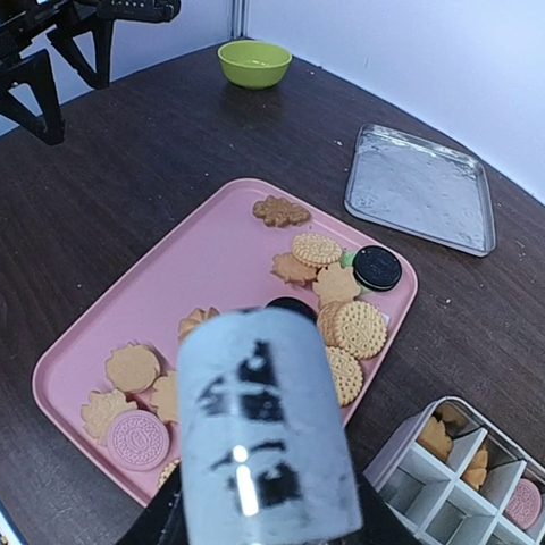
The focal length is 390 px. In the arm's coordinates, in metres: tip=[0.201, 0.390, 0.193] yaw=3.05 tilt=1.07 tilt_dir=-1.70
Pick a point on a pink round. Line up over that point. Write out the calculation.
Pink round: at (139, 439)
Where the gripper would land: (266, 475)
Offset right in the picture ~ -0.077 m
Offset up in the picture ~ 0.042 m
Picture right, in the arm's axes = (cos(yaw), sin(yaw)) = (cos(3.05), sin(3.05)) = (-0.996, 0.091)
Picture up, in the arm's axes = (-sin(yaw), cos(yaw)) = (-0.091, -0.996)
Move = offset right * picture right + offset up * picture up = -0.077 * (-0.996, 0.091) + 0.042 * (-0.091, -0.996) = (0.073, -0.049) m
Target = tip + move = (0.201, 0.390) + (0.073, -0.049) = (0.274, 0.341) m
Length of the move = sqrt(0.073**2 + (-0.049)**2) = 0.088 m
Lined up before moving (within 0.02 m)? 0.088 >= 0.02, so no
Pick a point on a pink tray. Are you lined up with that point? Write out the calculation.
Pink tray: at (212, 261)
Where the gripper would land: (266, 475)
Offset right in the picture ~ -0.034 m
Offset up in the picture ~ 0.208 m
Picture right, in the arm's axes = (cos(yaw), sin(yaw)) = (cos(3.05), sin(3.05)) = (-0.996, 0.091)
Picture up, in the arm's axes = (-sin(yaw), cos(yaw)) = (-0.091, -0.996)
Move = offset right * picture right + offset up * picture up = -0.034 * (-0.996, 0.091) + 0.208 * (-0.091, -0.996) = (0.015, -0.210) m
Target = tip + move = (0.201, 0.390) + (0.015, -0.210) = (0.216, 0.180) m
Length of the move = sqrt(0.015**2 + (-0.210)**2) = 0.211 m
Lined up (within 0.02 m)? 0.211 >= 0.02, so no
